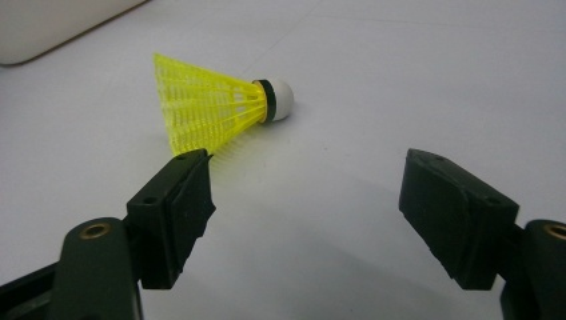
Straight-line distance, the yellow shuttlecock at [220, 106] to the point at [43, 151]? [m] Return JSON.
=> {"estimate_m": 0.151}
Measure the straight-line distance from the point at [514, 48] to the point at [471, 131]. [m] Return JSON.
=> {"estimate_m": 0.101}
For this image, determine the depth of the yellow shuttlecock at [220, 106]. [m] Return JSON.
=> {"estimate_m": 0.152}
